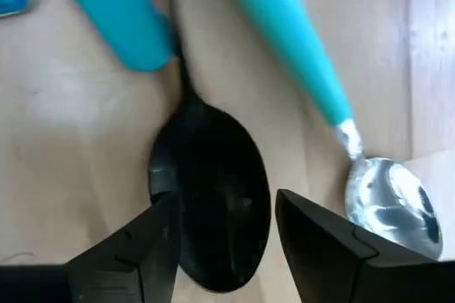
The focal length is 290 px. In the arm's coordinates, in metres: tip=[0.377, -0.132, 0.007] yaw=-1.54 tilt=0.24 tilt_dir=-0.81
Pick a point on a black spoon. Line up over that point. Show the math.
Black spoon: at (218, 208)
Spot straight below the gripper: (235, 206)
Offset right in the picture ≈ -0.006 m
Offset up in the picture ≈ -0.001 m
Picture right, in the arm's axes = (cos(yaw), sin(yaw)) = (cos(-1.54), sin(-1.54)) = (0.031, -1.000)
Picture up, in the arm's axes = (-sin(yaw), cos(yaw)) = (1.000, 0.031)
Move = offset right · picture right + offset up · picture up = -0.006 · (0.031, -1.000) + (-0.001) · (1.000, 0.031) = (-0.001, 0.006) m
Goal = tip + move = (0.377, -0.132) + (-0.001, 0.006) = (0.376, -0.126) m
Distance to move = √((-0.001)² + 0.006²) = 0.006 m
Lined up to begin with (within 0.02 m)? 0.006 < 0.02, so yes
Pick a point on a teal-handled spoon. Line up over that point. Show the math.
Teal-handled spoon: at (325, 88)
Spot straight below the gripper: (235, 206)
Offset right in the picture ≈ 0.038 m
Offset up in the picture ≈ 0.045 m
Picture right, in the arm's axes = (cos(yaw), sin(yaw)) = (cos(-1.54), sin(-1.54)) = (0.031, -1.000)
Picture up, in the arm's axes = (-sin(yaw), cos(yaw)) = (1.000, 0.031)
Move = offset right · picture right + offset up · picture up = 0.038 · (0.031, -1.000) + 0.045 · (1.000, 0.031) = (0.046, -0.037) m
Goal = tip + move = (0.377, -0.132) + (0.046, -0.037) = (0.423, -0.169) m
Distance to move = √(0.046² + (-0.037)²) = 0.059 m
Lined up to begin with (within 0.02 m)? 0.059 ≥ 0.02, so no
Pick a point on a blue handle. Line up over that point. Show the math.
Blue handle: at (125, 32)
Spot straight below the gripper: (235, 206)
Offset right in the picture ≈ -0.037 m
Offset up in the picture ≈ 0.062 m
Picture right, in the arm's axes = (cos(yaw), sin(yaw)) = (cos(-1.54), sin(-1.54)) = (0.031, -1.000)
Picture up, in the arm's axes = (-sin(yaw), cos(yaw)) = (1.000, 0.031)
Move = offset right · picture right + offset up · picture up = -0.037 · (0.031, -1.000) + 0.062 · (1.000, 0.031) = (0.061, 0.039) m
Goal = tip + move = (0.377, -0.132) + (0.061, 0.039) = (0.438, -0.093) m
Distance to move = √(0.061² + 0.039²) = 0.072 m
Lined up to begin with (within 0.02 m)? 0.072 ≥ 0.02, so no
